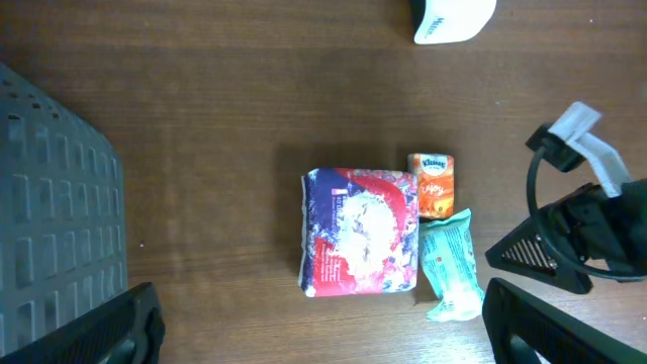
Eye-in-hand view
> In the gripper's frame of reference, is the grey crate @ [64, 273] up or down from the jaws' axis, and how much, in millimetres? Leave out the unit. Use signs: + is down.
86
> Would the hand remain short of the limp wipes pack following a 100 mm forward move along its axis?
Yes
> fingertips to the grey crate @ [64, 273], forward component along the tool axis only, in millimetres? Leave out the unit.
106
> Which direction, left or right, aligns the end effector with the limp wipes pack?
right
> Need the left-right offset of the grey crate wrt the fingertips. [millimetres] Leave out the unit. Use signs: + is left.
183
